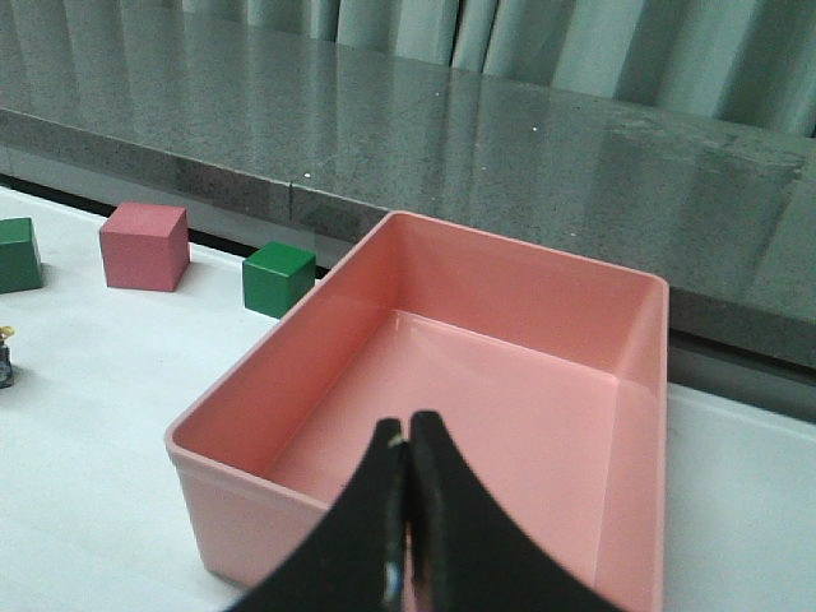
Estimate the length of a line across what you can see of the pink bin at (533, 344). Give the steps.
Physical span ~ 25.6 cm
Edges: (210, 391), (664, 421)
Span in the image = sqrt((664 - 210)**2 + (421 - 391)**2) = 455 px
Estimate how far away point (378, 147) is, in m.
0.717
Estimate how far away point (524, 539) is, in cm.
7.4
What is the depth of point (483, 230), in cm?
56.2
